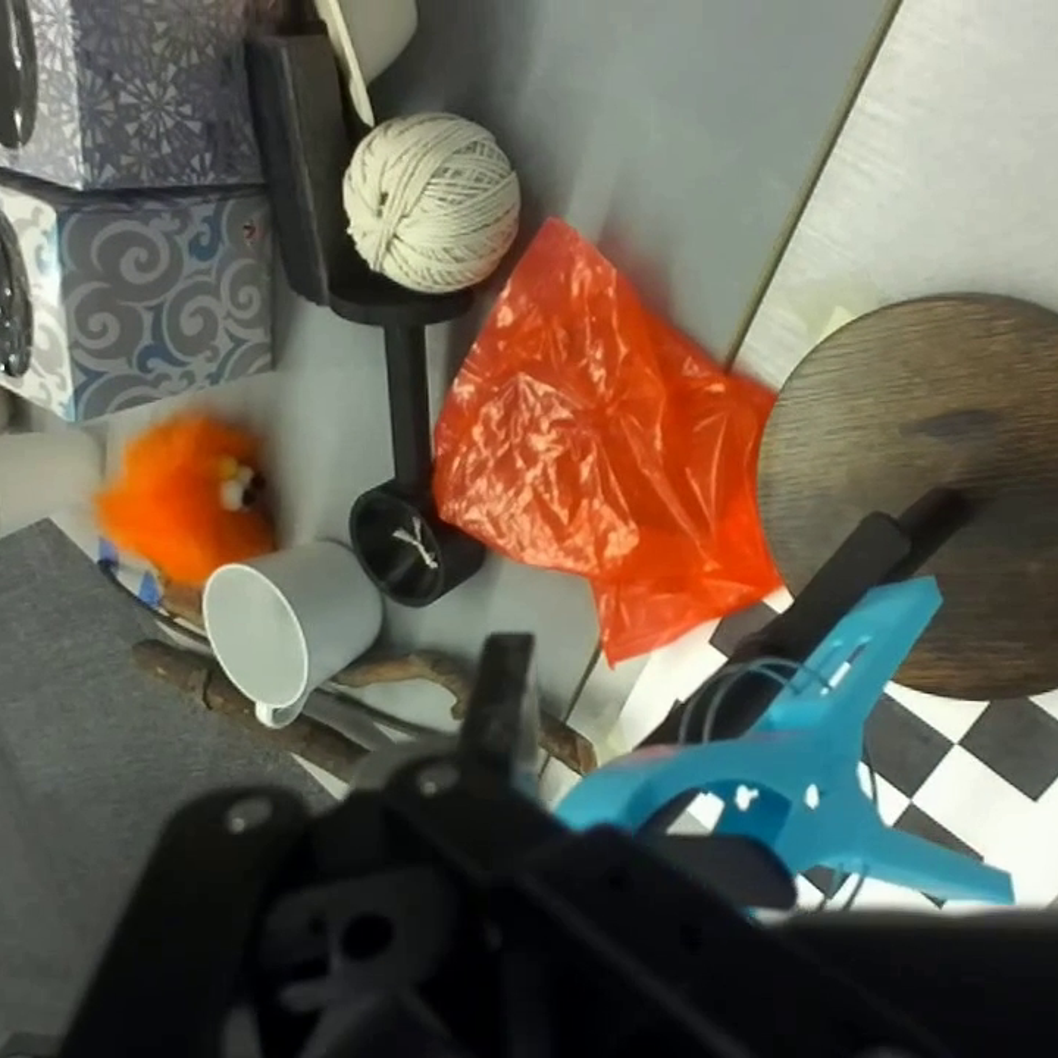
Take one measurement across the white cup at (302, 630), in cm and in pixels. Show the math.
Real size ≈ 8.2 cm
Opposite edges: (253, 562), (334, 674)
Size in the image = √((334 − 253)² + (674 − 562)²) = 138 px
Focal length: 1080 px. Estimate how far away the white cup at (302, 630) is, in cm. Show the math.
Depth = focal length × real size / size in the image = 1080 × 8.2 / 138 = 64.2 cm
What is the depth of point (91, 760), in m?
2.735
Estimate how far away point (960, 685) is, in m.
0.464
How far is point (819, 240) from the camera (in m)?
0.458
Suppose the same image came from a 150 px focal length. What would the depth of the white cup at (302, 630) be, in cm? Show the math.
Depth = focal length × real size / size in the image = 150 × 8.2 / 138 = 8.9 cm
